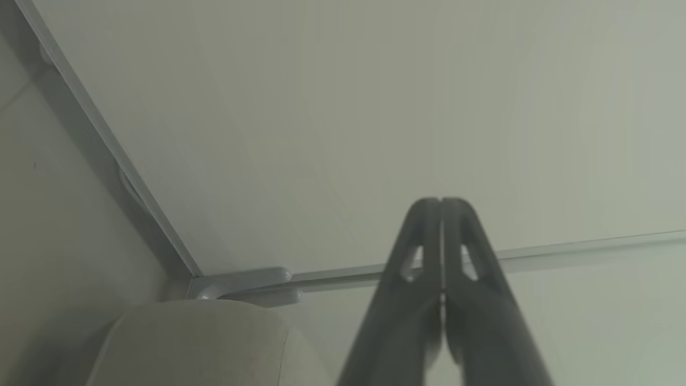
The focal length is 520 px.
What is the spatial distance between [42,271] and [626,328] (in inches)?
38.33

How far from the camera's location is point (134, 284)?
898 mm

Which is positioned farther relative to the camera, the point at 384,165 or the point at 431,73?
the point at 384,165

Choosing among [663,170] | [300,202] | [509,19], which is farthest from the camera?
[300,202]

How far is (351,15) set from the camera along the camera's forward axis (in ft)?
1.975

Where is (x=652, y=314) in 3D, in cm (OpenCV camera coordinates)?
(59.3, 24.0, 92.7)

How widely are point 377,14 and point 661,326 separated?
844 millimetres

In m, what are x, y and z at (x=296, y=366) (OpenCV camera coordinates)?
(-0.051, 0.202, 0.647)

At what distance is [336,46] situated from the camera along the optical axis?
64.0 centimetres

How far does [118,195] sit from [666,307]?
0.972 meters

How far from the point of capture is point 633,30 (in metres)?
0.557

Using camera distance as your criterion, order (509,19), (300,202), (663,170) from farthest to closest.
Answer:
(300,202), (663,170), (509,19)

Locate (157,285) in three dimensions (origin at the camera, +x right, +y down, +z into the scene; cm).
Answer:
(-30.5, 15.3, 96.2)

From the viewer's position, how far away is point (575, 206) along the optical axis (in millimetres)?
793

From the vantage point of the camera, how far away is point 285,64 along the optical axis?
0.670 meters

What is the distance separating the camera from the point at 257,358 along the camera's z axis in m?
0.619

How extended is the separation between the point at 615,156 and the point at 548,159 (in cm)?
10.2

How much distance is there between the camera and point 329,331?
1096 millimetres

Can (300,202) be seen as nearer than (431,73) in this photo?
No

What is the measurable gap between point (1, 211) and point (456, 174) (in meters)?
0.566

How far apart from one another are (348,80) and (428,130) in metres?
0.136

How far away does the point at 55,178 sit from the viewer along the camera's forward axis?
0.732m

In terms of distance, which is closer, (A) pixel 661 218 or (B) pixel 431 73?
(B) pixel 431 73
